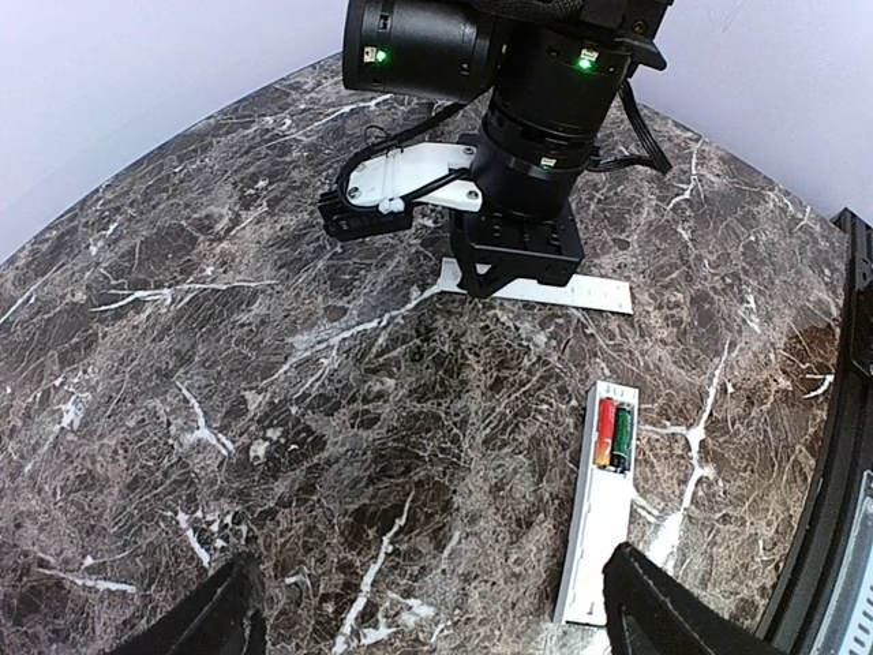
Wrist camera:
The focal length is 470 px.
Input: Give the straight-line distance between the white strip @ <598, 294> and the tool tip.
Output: 29.5cm away.
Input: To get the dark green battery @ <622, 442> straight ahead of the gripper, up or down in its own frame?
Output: Move down.
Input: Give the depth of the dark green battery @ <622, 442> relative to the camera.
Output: I'd say 25.9cm.
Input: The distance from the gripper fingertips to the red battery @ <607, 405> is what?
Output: 21.1cm.
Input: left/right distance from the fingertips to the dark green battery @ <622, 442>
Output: Best guess: 11.6cm to the right.
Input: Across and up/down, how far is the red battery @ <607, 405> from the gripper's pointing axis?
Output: It's 10.9cm to the right and 6.6cm down in the gripper's frame.
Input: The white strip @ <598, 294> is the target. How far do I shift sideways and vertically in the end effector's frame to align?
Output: In the tool frame, pointing the fingers straight at the white strip @ <598, 294> calls for a shift of 13.0cm to the right and 2.8cm down.
